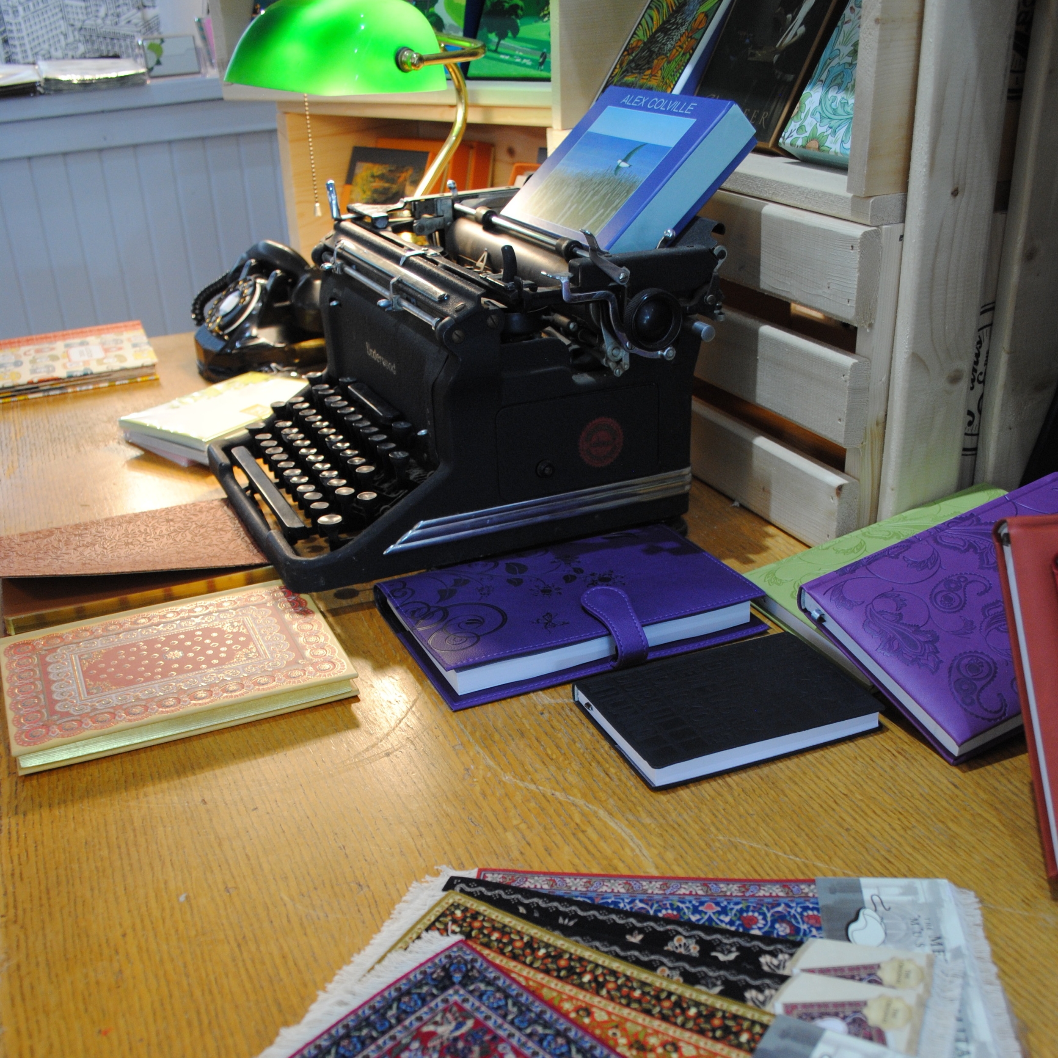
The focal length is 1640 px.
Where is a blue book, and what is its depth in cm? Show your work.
Position in the image: (636, 168)
Endpoints: (515, 219), (748, 119)
Apparent size = √((748 − 515)² + (219 − 119)²) = 254 px
Real size ≈ 18.5 cm
Distance = focal length × real size ÷ apparent size = 1640 × 18.5 ÷ 254 = 119.4 cm
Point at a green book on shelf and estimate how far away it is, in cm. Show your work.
Position in the image: (849, 552)
Endpoints: (768, 616), (988, 485)
Apparent size = √((988 − 768)² + (616 − 485)²) = 256 px
Real size ≈ 17.9 cm
Distance = focal length × real size ÷ apparent size = 1640 × 17.9 ÷ 256 = 114.7 cm
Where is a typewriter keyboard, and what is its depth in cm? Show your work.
Position in the image: (334, 459)
Endpoints: (248, 476), (428, 442)
Apparent size = √((428 − 248)² + (476 − 442)²) = 183 px
Real size ≈ 13.8 cm
Distance = focal length × real size ÷ apparent size = 1640 × 13.8 ÷ 183 = 123.7 cm
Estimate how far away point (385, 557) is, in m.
1.157
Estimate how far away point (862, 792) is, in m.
0.967
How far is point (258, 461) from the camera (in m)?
1.328
